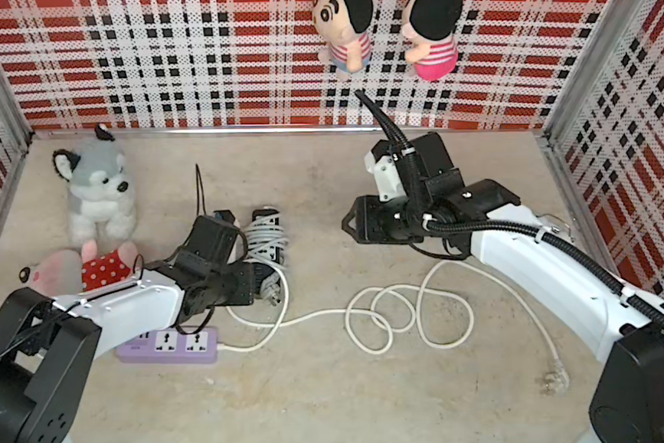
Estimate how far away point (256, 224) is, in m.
1.003
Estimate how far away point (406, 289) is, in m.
0.984
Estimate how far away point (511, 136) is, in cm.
125.0
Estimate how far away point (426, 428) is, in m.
0.851
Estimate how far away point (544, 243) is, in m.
0.552
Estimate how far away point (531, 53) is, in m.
1.133
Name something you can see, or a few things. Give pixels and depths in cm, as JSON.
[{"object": "grey husky plush toy", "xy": [101, 211], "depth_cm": 99.7}, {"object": "hanging doll striped shirt", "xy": [342, 8], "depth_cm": 92.8}, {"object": "hanging doll pink shirt", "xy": [429, 37], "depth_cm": 98.3}]
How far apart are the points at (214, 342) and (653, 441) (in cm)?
60.7
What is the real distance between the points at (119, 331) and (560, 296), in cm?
42.5
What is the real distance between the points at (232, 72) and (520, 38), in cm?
57.8
